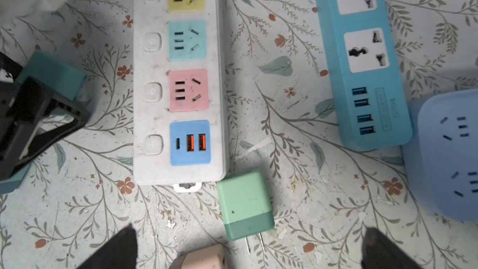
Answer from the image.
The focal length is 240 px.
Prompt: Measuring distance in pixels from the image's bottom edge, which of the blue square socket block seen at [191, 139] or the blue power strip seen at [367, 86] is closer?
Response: the blue square socket block

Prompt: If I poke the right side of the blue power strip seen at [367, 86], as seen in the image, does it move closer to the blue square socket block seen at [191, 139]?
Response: yes

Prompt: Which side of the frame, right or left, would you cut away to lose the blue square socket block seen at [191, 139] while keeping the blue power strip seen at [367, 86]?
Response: left

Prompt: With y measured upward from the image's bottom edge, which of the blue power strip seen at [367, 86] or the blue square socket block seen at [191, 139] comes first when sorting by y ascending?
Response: the blue square socket block

